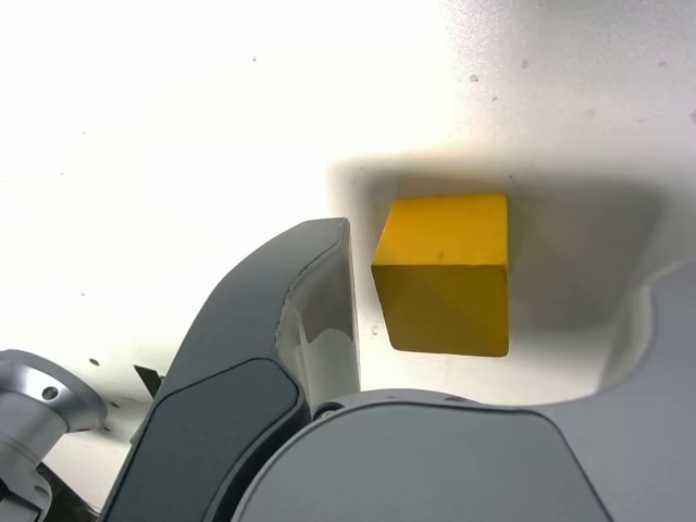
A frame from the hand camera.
[request] The yellow cube near [445, 273] to the spot at pixel [516, 152], how far in millimeters?
[reply] about 50 millimeters
[request] The spot at pixel [156, 185] to the spot at pixel [37, 86], how far in millimeters?
[reply] about 60 millimeters
[request] The spot at pixel [147, 60] to the spot at pixel [402, 119], how far in millimeters?
[reply] about 96 millimeters
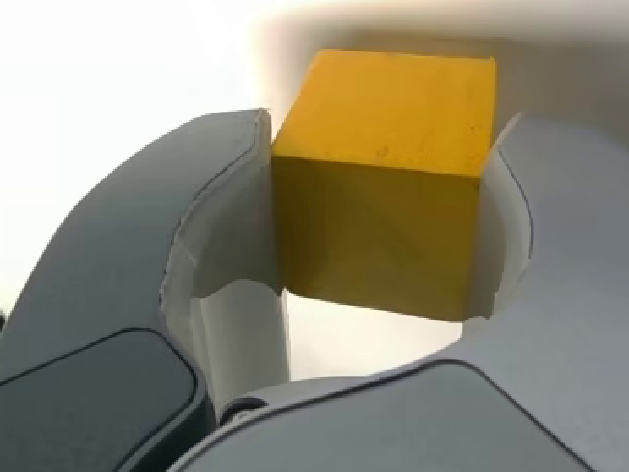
[request] The spot at pixel [396, 119] to the yellow cube near [384, 220], how far in millimeters?
[reply] about 18 millimeters
[request] The spot at pixel [403, 288] to the spot at pixel [354, 296], how far in millimeters?
[reply] about 9 millimeters
[request] The spot at pixel [146, 95] to the spot at pixel [134, 176], how far in millimeters?
[reply] about 102 millimeters
